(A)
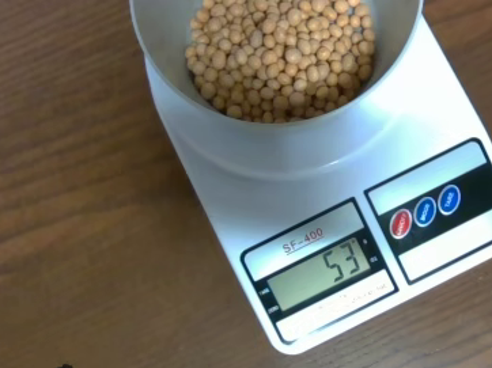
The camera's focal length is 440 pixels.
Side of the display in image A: right.
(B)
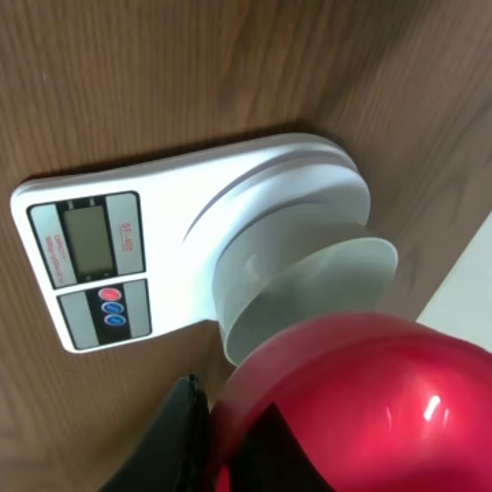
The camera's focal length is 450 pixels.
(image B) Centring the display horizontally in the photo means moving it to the right.
